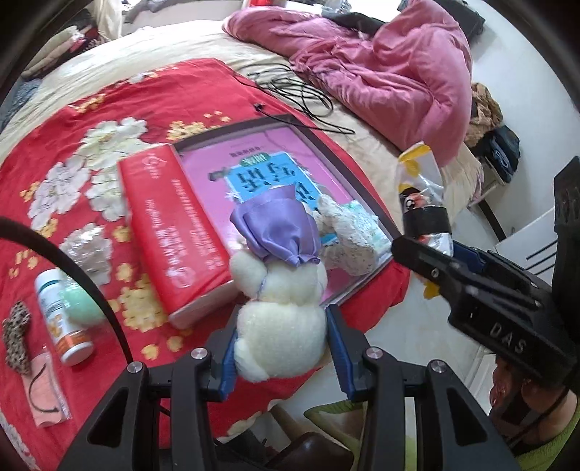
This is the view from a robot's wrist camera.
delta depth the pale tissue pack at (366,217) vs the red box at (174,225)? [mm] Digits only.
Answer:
94
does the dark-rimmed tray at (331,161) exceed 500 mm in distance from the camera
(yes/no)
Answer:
no
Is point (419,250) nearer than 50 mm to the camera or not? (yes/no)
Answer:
no
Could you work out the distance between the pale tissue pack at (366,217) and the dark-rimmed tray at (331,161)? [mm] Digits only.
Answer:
135
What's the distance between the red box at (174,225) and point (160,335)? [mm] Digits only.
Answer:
121
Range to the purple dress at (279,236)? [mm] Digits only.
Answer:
104
